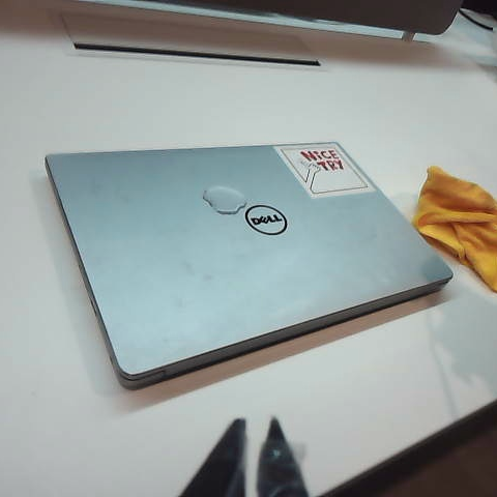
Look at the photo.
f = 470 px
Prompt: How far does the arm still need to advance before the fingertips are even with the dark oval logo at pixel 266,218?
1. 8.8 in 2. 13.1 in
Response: 2

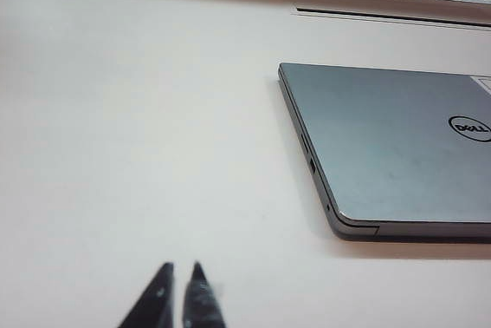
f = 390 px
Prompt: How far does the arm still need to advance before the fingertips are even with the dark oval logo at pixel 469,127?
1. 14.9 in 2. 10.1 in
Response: 2

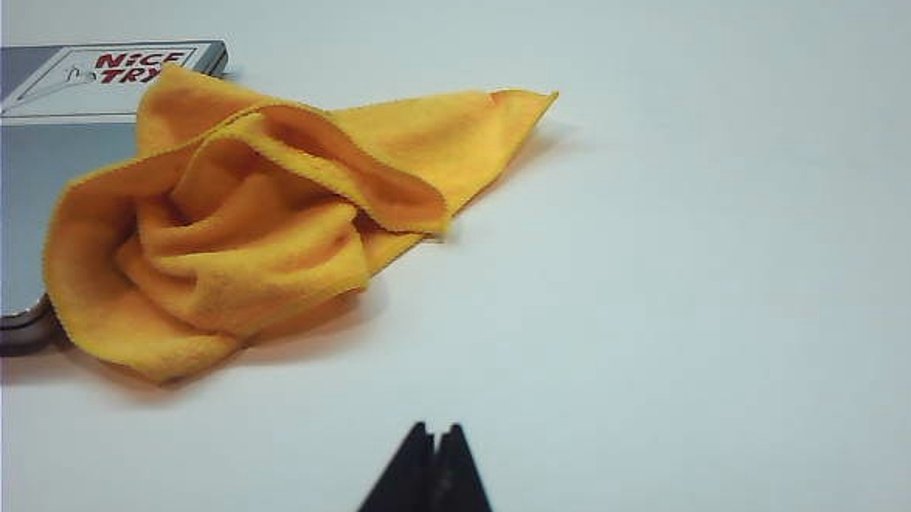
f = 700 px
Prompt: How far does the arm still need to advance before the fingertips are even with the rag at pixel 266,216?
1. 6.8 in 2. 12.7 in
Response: 1

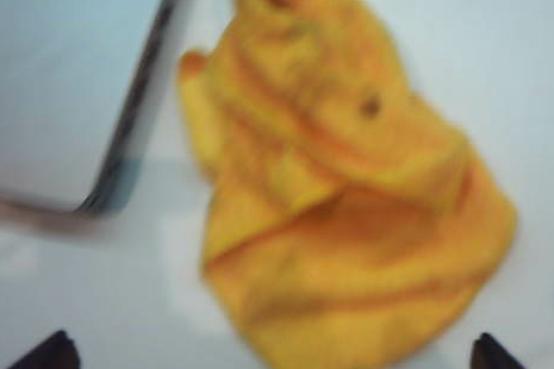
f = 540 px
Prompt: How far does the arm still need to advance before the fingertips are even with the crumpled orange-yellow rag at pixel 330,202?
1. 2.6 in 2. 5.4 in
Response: 2

